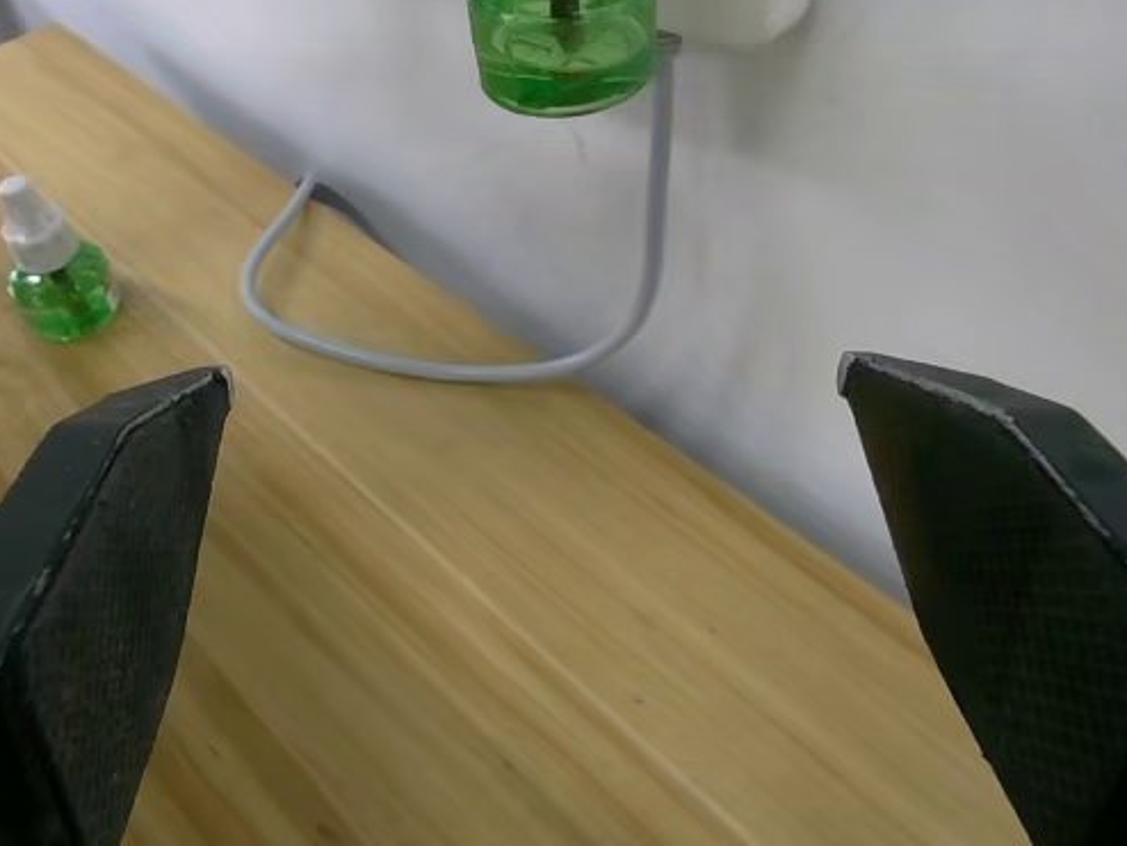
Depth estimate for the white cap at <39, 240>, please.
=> 14.8 in
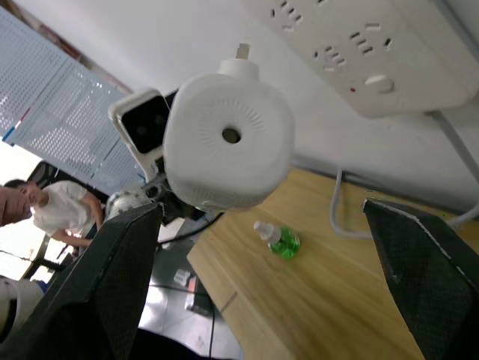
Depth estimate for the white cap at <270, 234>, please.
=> 16.4 in
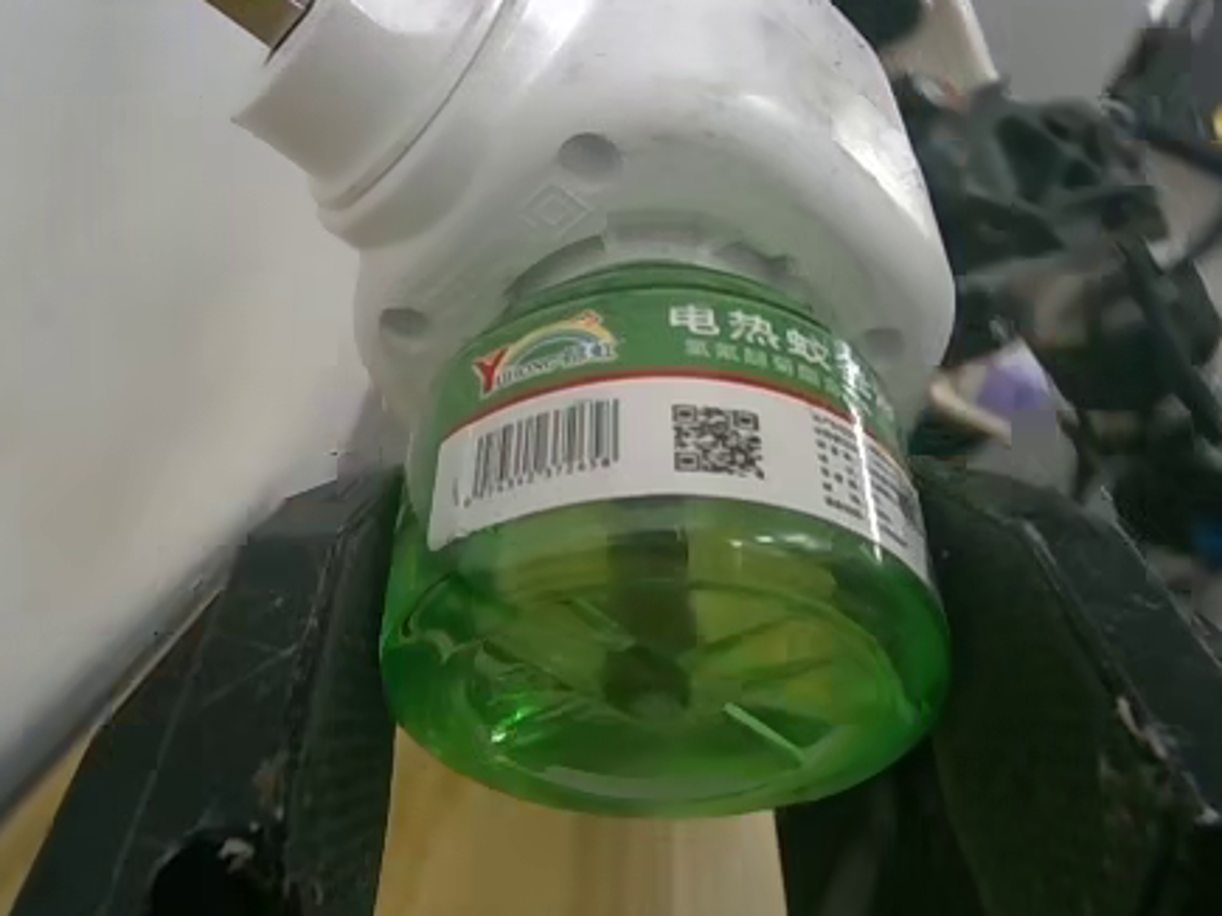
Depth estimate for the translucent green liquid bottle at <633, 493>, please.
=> 2.8 in
